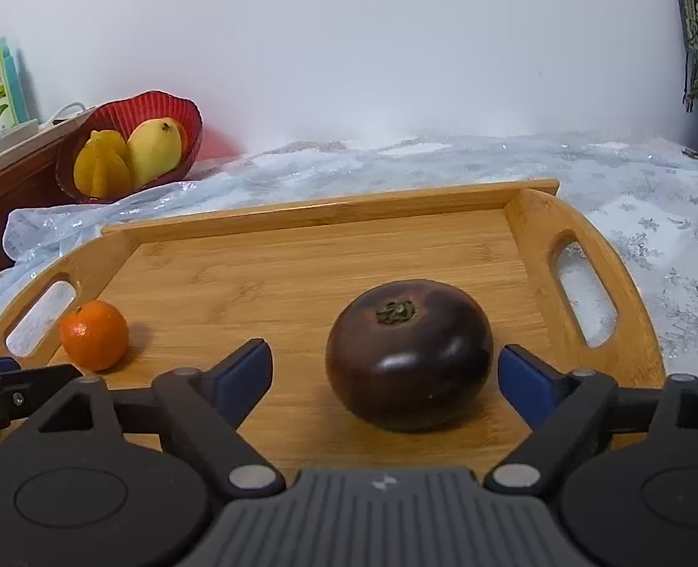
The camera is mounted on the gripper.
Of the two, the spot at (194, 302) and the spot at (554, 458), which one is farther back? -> spot at (194, 302)
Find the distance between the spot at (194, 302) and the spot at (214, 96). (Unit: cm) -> 47.2
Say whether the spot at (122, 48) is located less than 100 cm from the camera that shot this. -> yes
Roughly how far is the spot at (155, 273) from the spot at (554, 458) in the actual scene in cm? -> 30.6
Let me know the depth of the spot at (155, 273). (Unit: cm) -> 31.2
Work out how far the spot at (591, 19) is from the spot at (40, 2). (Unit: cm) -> 91.9
